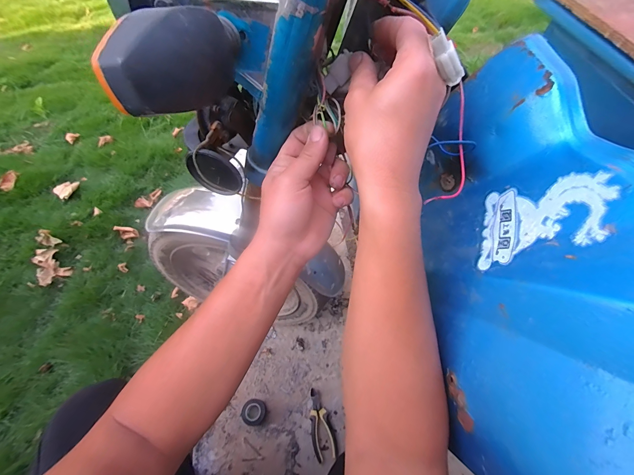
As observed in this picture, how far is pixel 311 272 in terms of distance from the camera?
55.3cm

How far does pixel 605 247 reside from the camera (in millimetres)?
176

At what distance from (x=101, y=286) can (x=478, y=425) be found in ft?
4.054

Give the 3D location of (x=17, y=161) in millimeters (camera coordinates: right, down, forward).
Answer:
(-1482, -375, 1439)

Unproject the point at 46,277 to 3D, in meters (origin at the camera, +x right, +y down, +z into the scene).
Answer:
(-1.004, 0.147, 1.080)

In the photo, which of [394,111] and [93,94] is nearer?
[394,111]

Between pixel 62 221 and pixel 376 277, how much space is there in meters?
1.490

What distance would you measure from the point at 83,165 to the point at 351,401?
5.498 ft

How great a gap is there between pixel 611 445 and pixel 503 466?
67 millimetres

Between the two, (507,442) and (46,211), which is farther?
(46,211)

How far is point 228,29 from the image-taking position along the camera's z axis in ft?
0.687

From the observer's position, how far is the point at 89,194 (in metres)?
1.284

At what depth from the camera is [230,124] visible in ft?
0.921

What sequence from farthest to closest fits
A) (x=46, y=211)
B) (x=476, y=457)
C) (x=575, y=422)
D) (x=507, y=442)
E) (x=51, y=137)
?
1. (x=51, y=137)
2. (x=46, y=211)
3. (x=476, y=457)
4. (x=507, y=442)
5. (x=575, y=422)

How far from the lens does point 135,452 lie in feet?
0.791

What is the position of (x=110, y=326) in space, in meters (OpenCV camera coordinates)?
(-0.699, 0.301, 0.982)

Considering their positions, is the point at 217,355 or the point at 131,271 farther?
the point at 131,271

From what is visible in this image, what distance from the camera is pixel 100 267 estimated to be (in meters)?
1.101

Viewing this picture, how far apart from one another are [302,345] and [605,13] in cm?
94.8

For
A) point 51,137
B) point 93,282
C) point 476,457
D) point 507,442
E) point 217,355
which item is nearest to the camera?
point 507,442

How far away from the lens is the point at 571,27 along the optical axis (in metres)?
0.561

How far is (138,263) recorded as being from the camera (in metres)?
1.103

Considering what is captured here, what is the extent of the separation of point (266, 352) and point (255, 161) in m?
0.657
